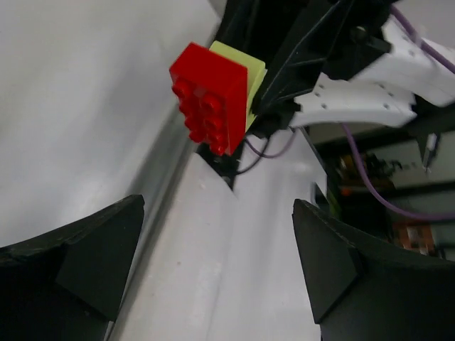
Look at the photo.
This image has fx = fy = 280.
Q1. Estimate the distance from the fingertips to the red lego. Tell me briefly.
A1. About 0.060 metres straight-line.

